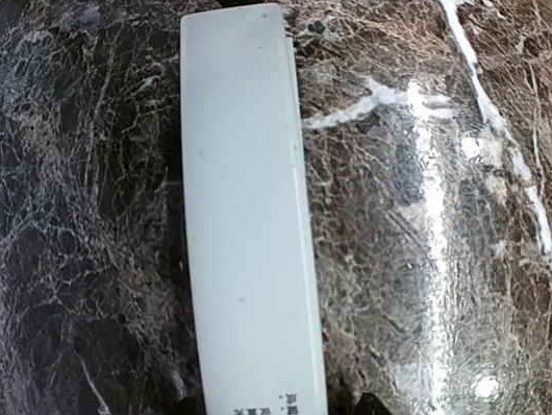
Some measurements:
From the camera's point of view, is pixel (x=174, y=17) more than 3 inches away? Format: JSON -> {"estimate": true}
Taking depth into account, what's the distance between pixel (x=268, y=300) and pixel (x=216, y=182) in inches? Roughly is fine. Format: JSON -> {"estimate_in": 1}
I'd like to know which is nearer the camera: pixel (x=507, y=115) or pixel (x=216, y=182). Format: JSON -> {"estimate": "pixel (x=216, y=182)"}
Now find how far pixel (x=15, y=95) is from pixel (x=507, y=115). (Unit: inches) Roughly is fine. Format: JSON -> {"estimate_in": 8}
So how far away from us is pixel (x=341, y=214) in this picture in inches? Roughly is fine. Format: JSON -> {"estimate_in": 4}
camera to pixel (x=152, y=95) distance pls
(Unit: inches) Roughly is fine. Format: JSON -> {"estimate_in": 5}
